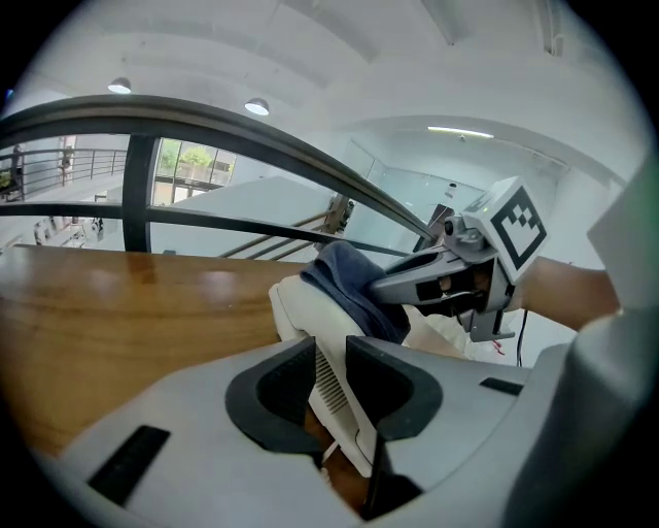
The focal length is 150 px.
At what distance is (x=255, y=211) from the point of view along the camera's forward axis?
1.945 meters

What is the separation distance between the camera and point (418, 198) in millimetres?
3805

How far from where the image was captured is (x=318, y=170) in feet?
1.223

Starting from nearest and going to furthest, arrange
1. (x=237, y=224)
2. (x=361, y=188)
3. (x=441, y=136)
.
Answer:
(x=237, y=224)
(x=361, y=188)
(x=441, y=136)

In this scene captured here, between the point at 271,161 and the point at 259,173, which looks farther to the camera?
the point at 259,173

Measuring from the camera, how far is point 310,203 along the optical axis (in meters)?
2.369

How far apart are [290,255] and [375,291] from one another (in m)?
2.437

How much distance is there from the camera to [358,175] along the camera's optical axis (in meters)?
0.456

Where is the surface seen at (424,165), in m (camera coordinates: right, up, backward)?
(2.573, 2.773, -3.518)

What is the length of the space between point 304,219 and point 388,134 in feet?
13.174

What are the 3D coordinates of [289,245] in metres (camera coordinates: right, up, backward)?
(-0.671, 0.301, -2.395)

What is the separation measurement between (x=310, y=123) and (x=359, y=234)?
3.663 metres

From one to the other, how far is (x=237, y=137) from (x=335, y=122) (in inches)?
149.19

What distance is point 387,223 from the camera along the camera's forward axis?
432.1 centimetres

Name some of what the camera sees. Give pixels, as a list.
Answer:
- cloth (355, 292)
- ribbed white casing (333, 383)

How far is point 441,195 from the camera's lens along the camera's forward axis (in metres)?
3.339

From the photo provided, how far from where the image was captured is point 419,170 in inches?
143.68

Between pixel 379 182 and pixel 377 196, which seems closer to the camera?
pixel 377 196
